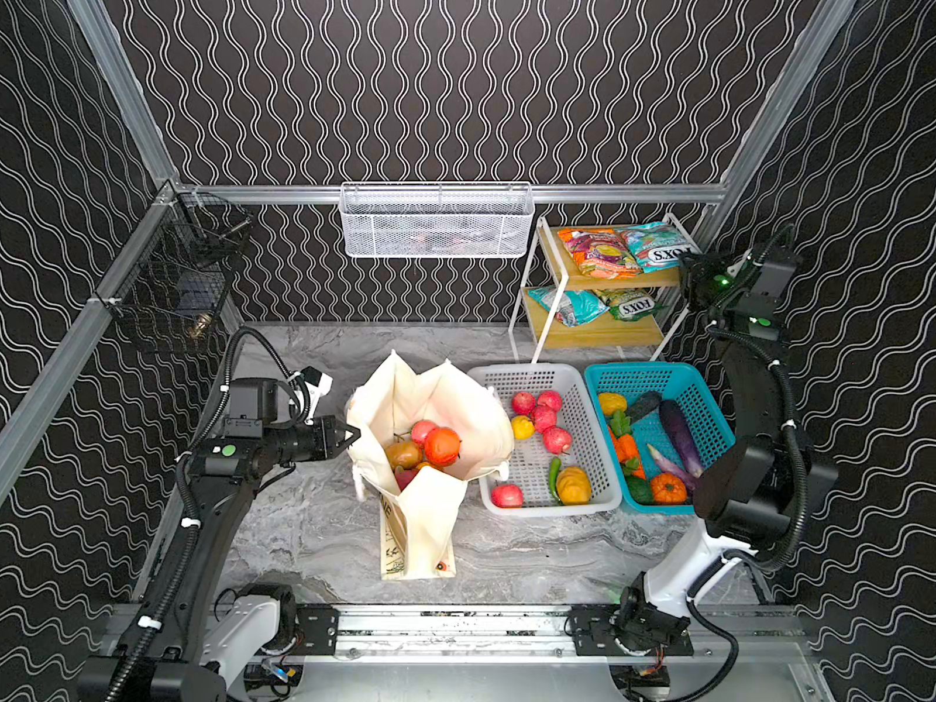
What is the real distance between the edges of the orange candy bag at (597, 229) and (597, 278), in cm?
11.8
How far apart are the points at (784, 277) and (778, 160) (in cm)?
40.0
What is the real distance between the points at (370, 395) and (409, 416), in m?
0.18
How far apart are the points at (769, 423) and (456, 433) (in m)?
0.52
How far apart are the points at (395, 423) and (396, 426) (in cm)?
0.9
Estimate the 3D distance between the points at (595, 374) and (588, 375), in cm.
2.3
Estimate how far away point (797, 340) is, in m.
0.75
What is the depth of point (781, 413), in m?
0.51
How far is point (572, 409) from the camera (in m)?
0.99
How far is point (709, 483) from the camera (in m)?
0.54
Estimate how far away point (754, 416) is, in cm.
51.5
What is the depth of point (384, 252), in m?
0.93
